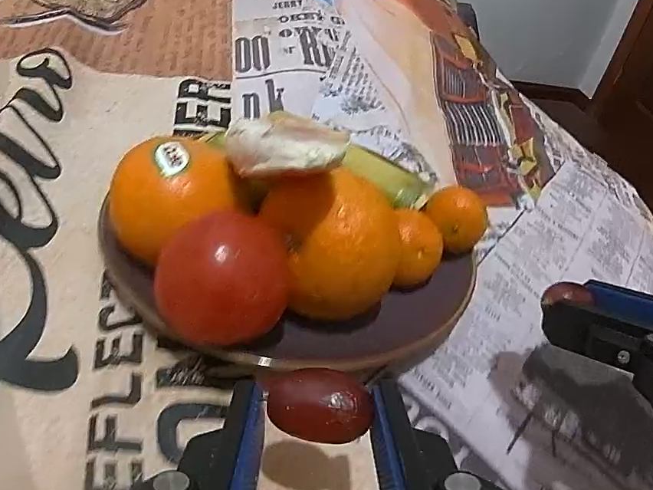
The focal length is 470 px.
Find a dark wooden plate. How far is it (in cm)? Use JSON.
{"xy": [419, 310], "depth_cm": 21.4}
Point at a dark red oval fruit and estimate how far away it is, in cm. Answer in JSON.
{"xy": [319, 406], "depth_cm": 11.3}
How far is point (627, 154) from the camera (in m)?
1.737
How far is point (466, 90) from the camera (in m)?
0.392
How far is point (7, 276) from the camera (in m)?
0.193
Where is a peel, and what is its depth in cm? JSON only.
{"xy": [285, 148], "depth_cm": 14.8}
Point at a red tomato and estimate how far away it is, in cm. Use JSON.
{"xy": [221, 278], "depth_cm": 15.1}
